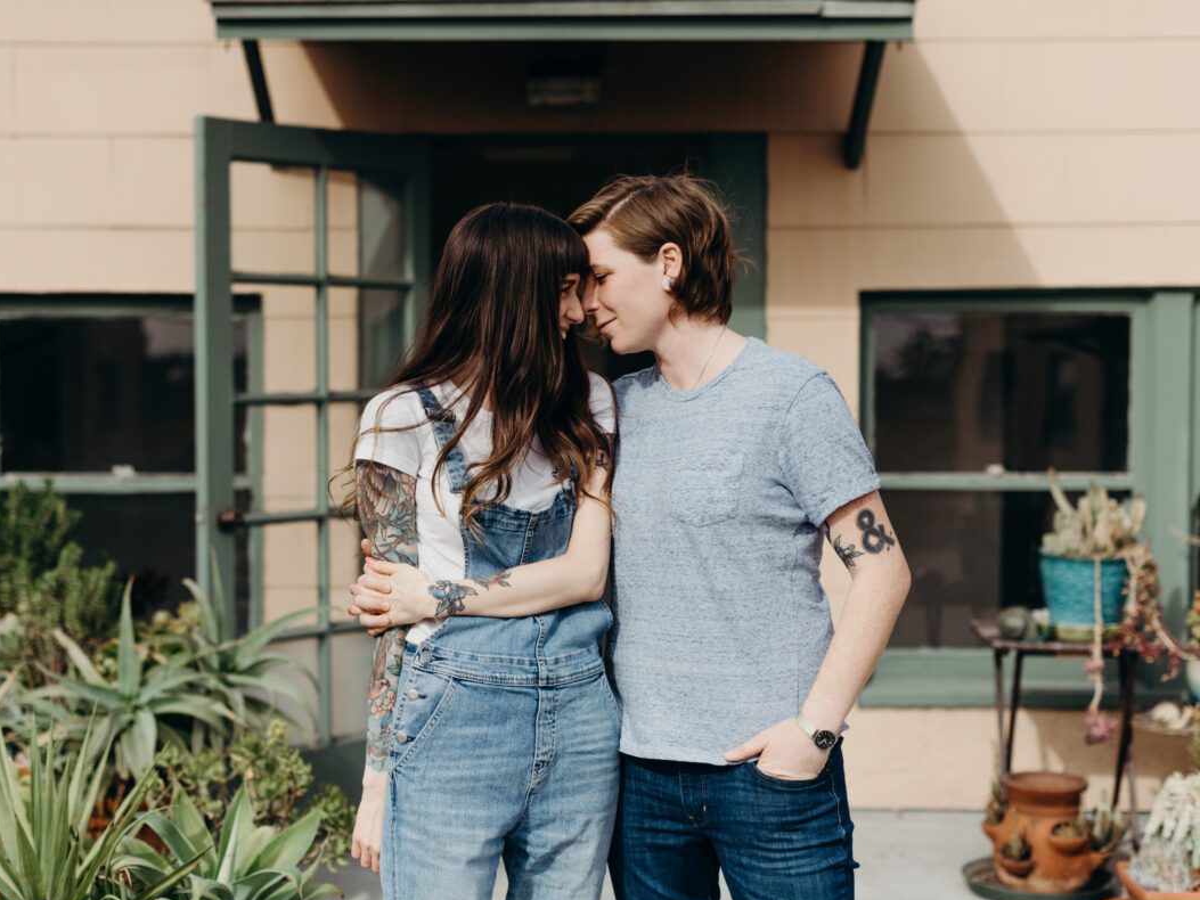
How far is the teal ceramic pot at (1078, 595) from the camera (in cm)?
426.6
